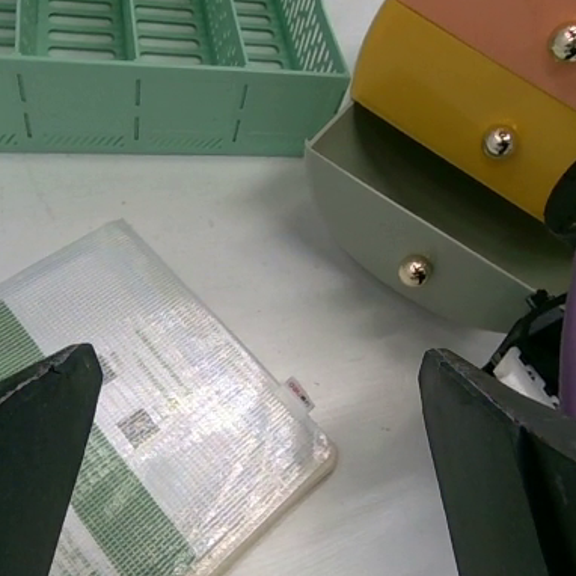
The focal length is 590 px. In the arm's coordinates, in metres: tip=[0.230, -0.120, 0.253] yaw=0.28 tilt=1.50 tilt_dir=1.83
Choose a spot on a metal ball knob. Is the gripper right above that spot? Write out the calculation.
Metal ball knob: at (415, 272)
Spot straight below the gripper: (167, 555)
Offset right in the image: about 0.143 m
Offset up in the image: about 0.176 m
Image right, in the arm's axes = (cos(yaw), sin(yaw)) = (cos(0.28), sin(0.28)) = (0.961, 0.276)
Image up, in the arm's axes = (-sin(yaw), cos(yaw)) = (-0.276, 0.961)
Move = offset right * image right + offset up * image up = 0.143 * (0.961, 0.276) + 0.176 * (-0.276, 0.961) = (0.089, 0.209) m
Target = tip + move = (0.230, -0.120) + (0.089, 0.209) = (0.319, 0.089) m
Distance to move = sqrt(0.089^2 + 0.209^2) = 0.227 m
Lined up (within 0.02 m)? 0.227 >= 0.02, so no
